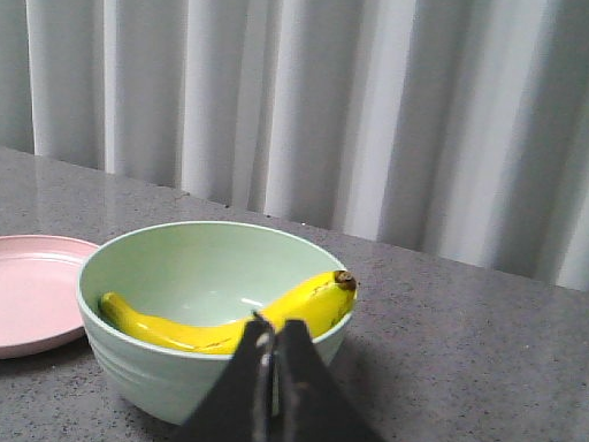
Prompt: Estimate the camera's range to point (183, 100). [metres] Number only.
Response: 0.820

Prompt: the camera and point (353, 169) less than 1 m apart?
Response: yes

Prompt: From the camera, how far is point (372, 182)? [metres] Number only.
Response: 0.725

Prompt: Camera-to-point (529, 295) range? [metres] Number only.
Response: 0.656

